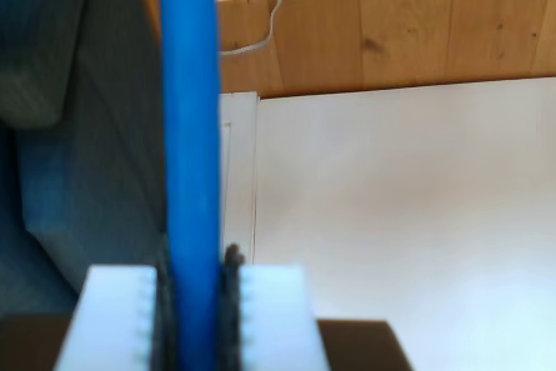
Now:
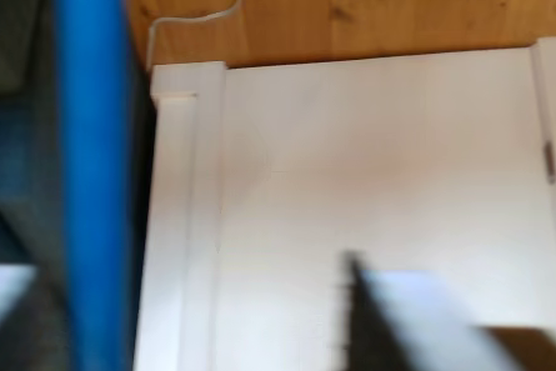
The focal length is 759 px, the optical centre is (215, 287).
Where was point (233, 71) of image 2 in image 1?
[265, 101]
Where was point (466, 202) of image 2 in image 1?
[499, 230]
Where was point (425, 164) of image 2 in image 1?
[457, 192]
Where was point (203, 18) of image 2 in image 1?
[236, 50]
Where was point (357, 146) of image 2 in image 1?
[389, 174]
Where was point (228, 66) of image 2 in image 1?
[260, 97]
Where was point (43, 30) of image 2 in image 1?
[81, 67]
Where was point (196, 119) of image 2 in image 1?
[229, 148]
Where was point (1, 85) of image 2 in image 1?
[41, 120]
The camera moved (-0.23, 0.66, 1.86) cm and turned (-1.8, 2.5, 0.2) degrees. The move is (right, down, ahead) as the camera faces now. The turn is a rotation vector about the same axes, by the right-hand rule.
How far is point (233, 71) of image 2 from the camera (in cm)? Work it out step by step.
Match in image 1: (265, 101)
Lens distortion: small
Corrected for the turn = (265, 101) rotated by (1.8, -2.5, -0.2) degrees = (231, 76)
Parallax in y = 76 − 71 = 5 px, too small to triangulate
Depth by eye ≈ 188.3 cm
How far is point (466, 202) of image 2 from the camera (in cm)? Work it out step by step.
Match in image 1: (499, 230)
Lens distortion: small
Corrected for the turn = (499, 230) rotated by (1.8, -2.5, -0.2) degrees = (462, 206)
Parallax in x = 462 − 466 = -4 px, too small to triangulate
Depth by eye ≈ 164.7 cm
